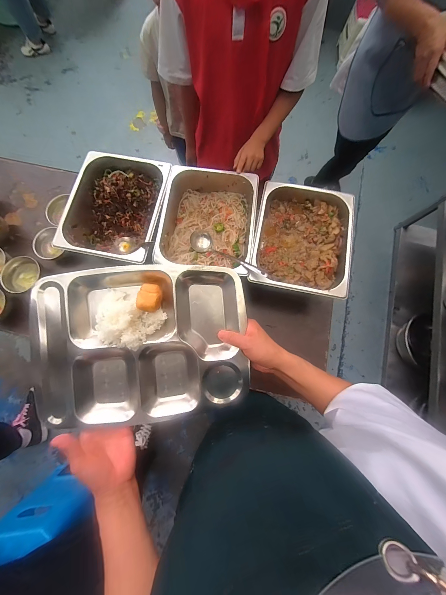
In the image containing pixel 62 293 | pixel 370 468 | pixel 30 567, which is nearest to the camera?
pixel 370 468

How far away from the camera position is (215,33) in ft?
1.74

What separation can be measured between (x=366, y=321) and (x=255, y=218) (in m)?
1.17

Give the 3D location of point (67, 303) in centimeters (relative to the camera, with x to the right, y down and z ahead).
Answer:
(-26.0, 0.9, 37.7)

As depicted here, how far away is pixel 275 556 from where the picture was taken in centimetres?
18.0

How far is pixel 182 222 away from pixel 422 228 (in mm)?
1527

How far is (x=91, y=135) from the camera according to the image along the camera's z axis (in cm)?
176.6

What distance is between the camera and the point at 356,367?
4.425 feet

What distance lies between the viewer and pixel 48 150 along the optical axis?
1.73 m

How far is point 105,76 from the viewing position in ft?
6.27

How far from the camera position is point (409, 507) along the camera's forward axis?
17.4 centimetres

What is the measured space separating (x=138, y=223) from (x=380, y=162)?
1.86 metres

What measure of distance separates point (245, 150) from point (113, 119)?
5.736 feet

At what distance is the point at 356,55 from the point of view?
0.84m

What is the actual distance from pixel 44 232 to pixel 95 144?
1447 millimetres

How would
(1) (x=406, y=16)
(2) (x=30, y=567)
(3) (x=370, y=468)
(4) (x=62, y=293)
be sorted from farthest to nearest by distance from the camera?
1. (2) (x=30, y=567)
2. (1) (x=406, y=16)
3. (4) (x=62, y=293)
4. (3) (x=370, y=468)

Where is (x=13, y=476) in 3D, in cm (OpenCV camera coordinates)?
(-119.0, 101.4, 128.5)

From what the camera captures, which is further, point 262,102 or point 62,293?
point 262,102

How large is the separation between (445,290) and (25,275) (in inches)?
68.26

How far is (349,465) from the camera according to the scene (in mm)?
214

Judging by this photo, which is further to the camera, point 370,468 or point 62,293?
point 62,293

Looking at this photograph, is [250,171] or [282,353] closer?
[282,353]

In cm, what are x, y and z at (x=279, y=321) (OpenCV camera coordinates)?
(18.5, 7.9, 74.0)
